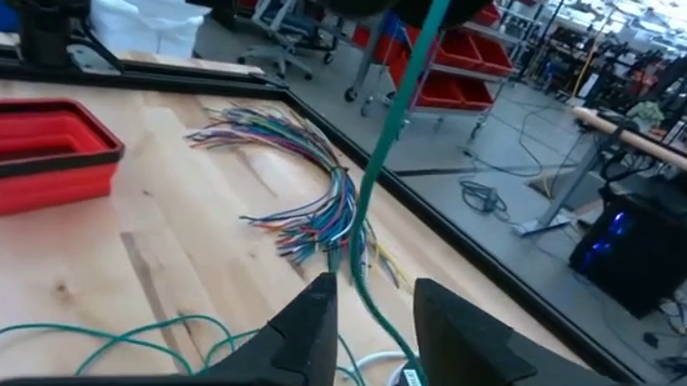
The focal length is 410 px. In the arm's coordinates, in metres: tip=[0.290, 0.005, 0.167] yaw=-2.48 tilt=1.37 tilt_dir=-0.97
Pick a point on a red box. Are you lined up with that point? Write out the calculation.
Red box: at (15, 144)
Spot straight below the gripper: below the image
Offset right in the image ≈ -0.294 m
Offset up in the image ≈ 0.281 m
Image right, in the arm's axes = (cos(yaw), sin(yaw)) = (cos(-2.48), sin(-2.48)) = (-0.789, -0.614)
Image up, in the arm's axes = (-sin(yaw), cos(yaw)) = (0.614, -0.789)
Move = offset right · image right + offset up · image up = -0.294 · (-0.789, -0.614) + 0.281 · (0.614, -0.789) = (0.405, -0.041) m
Goal = tip + move = (0.290, 0.005) + (0.405, -0.041) = (0.695, -0.036) m
Length of the move = √(0.405² + (-0.041)²) = 0.407 m
Lined up (within 0.02 m)? 0.407 ≥ 0.02, so no
